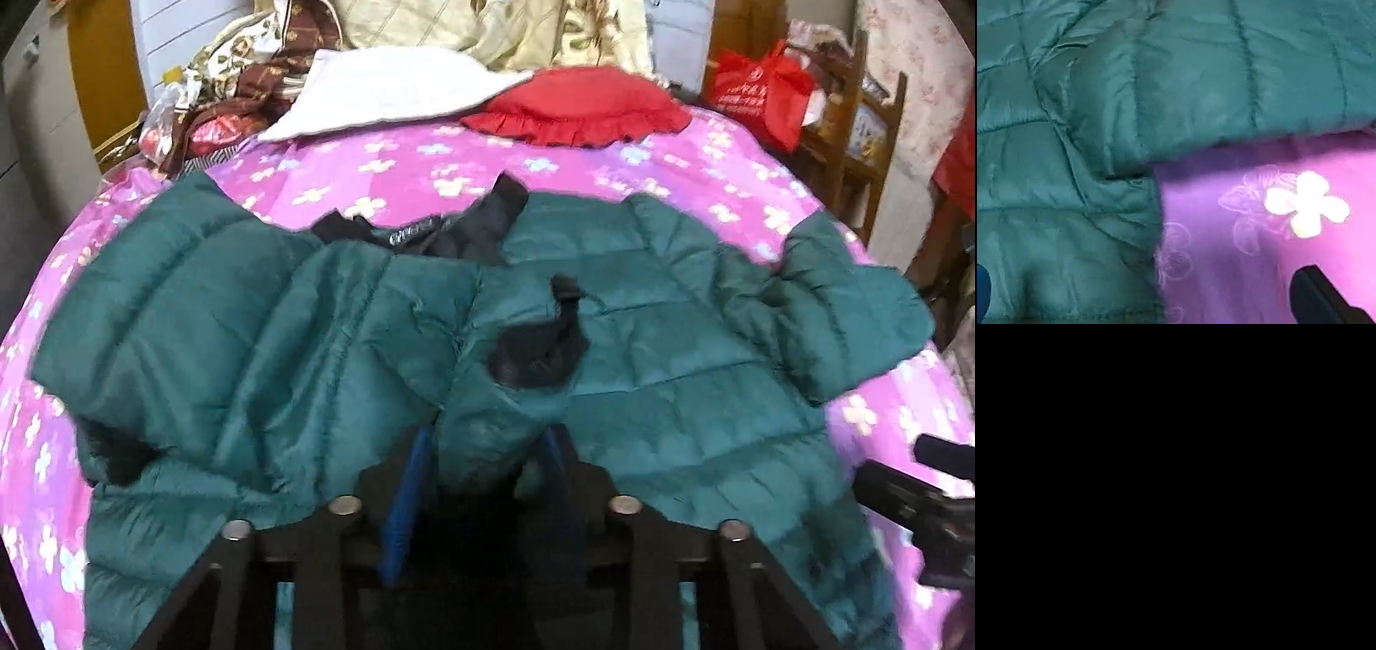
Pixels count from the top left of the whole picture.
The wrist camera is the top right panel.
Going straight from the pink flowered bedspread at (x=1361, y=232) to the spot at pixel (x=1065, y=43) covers 19.6 cm.
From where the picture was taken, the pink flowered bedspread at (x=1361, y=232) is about 17.4 cm away.
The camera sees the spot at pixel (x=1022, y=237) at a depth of 14.7 cm.
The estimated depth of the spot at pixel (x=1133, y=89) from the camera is 14.7 cm.
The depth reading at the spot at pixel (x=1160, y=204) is 16.7 cm.
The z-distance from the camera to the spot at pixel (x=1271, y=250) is 17.0 cm.
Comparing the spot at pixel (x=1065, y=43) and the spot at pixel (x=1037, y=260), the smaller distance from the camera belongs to the spot at pixel (x=1037, y=260).
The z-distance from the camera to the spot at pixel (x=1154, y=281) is 15.1 cm.
